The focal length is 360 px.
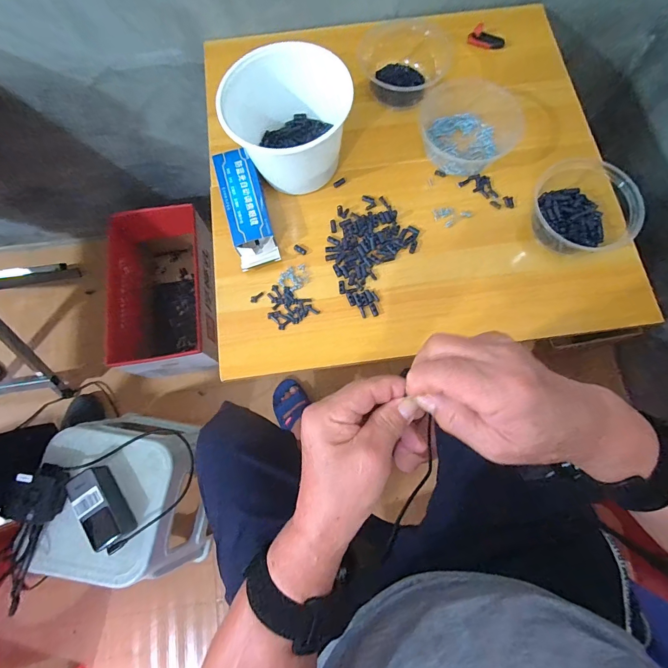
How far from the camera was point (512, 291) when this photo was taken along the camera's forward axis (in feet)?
1.707

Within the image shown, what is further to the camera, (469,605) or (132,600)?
(132,600)

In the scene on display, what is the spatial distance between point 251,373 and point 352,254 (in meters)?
0.216

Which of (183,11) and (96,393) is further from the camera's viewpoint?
(96,393)

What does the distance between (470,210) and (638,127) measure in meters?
0.577

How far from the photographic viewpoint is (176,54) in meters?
0.638

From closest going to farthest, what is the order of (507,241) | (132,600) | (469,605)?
1. (469,605)
2. (507,241)
3. (132,600)

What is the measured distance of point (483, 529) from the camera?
436 mm

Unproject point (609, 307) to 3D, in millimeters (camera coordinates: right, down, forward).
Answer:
(392, -38, 515)

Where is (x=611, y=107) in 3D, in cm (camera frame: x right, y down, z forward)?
(61.6, -50.3, 80.2)

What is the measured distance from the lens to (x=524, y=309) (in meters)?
0.525

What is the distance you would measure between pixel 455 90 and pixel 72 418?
1.143 meters

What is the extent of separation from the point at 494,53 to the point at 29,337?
1.323 metres

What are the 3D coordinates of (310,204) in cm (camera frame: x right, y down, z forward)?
(-3.5, -19.2, 53.6)

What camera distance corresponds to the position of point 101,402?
1.006 meters

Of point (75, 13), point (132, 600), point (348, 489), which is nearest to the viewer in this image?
point (348, 489)

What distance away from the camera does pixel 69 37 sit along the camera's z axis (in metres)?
0.613

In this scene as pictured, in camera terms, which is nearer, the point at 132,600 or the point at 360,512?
the point at 360,512

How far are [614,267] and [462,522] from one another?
1.340 ft

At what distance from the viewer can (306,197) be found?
54.2cm

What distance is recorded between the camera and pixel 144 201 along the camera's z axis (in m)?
1.016

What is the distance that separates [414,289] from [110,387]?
89.9 cm

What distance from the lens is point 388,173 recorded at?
54.3cm
